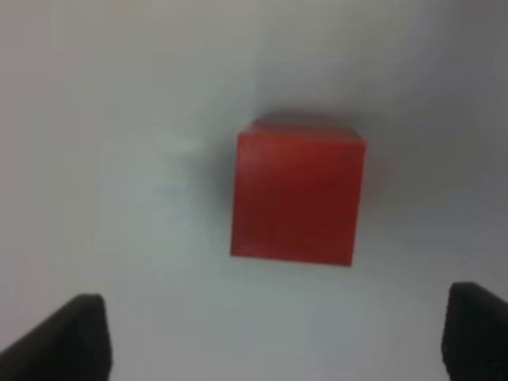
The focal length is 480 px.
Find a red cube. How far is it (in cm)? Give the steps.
Position in the image: (294, 199)
Edge pixels: (234, 182), (360, 193)
Apparent size = √((360 − 234)² + (193 − 182)²) = 126 px
Real size ≈ 4.0 cm
Distance = focal length × real size ÷ apparent size = 480 × 4.0 ÷ 126 = 15.2 cm
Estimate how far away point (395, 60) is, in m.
0.170
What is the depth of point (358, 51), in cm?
17.1
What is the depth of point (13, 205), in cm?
19.6
